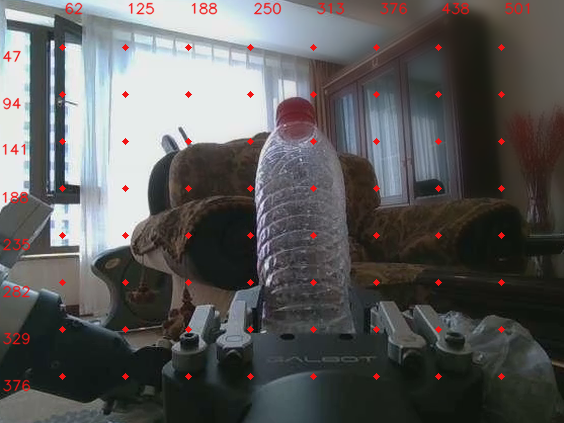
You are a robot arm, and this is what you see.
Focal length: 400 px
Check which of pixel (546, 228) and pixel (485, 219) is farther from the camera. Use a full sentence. Looking at pixel (546, 228) and pixel (485, 219), the one further back is pixel (546, 228).
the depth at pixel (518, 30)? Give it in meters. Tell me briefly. The image puts pixel (518, 30) at a depth of 2.57 m.
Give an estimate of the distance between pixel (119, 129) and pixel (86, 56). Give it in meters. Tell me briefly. From pixel (119, 129) to pixel (86, 56) it is 0.60 m.
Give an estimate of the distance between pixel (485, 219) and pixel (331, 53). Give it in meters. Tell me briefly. The distance from pixel (485, 219) to pixel (331, 53) is 2.98 m.
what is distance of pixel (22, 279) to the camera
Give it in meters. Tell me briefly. The z-distance from the camera to pixel (22, 279) is 2.79 m.
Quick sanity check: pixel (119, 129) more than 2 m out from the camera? yes
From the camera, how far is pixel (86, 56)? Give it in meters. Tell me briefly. The camera depth at pixel (86, 56) is 3.05 m.
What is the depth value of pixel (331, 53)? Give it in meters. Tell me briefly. Pixel (331, 53) lies at roughly 3.80 m from the camera.
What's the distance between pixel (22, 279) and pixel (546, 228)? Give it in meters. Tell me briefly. The estimated distance from pixel (546, 228) to pixel (22, 279) is 3.42 m.
